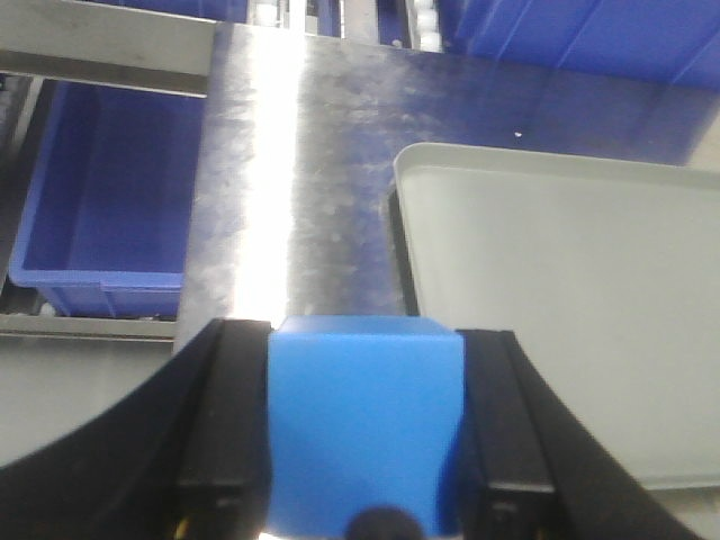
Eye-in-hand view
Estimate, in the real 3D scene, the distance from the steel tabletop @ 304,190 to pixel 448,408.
29.9 cm.
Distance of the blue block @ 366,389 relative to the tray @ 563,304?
30.0 cm.
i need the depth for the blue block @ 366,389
9.3 cm.
